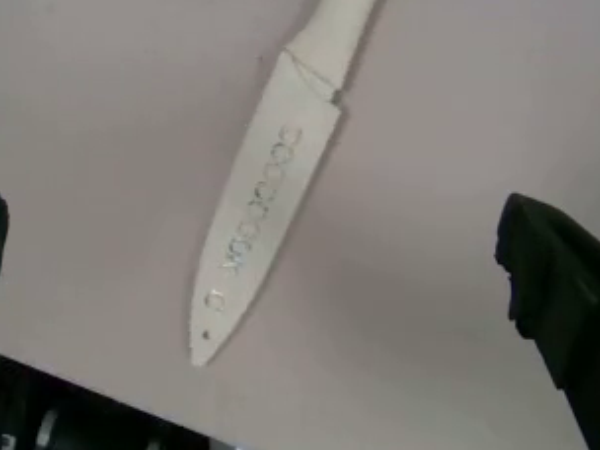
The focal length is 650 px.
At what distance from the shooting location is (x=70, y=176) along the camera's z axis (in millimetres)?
244

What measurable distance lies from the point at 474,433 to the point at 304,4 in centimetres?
16.7

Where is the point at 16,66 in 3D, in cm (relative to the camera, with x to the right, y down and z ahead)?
(-11.4, -6.4, 24.4)

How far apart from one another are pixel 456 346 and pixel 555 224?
0.423 feet

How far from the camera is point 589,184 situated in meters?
0.238

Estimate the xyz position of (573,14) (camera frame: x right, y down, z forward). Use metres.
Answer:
(0.093, -0.073, 0.236)

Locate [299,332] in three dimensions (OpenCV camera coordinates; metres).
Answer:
(-0.002, 0.040, 0.241)

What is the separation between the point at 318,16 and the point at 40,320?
0.158 m

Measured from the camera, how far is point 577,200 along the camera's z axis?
23.8 cm

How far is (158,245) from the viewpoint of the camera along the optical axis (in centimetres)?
24.3

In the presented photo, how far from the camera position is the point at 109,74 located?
24.3 cm

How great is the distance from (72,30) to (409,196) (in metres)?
0.145

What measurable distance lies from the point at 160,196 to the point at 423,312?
106 millimetres

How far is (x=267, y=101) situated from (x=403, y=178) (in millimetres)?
57

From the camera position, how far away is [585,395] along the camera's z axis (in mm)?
104

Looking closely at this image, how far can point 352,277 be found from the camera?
0.240 metres

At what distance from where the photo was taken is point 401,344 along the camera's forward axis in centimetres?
24.0

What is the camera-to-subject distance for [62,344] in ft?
0.801
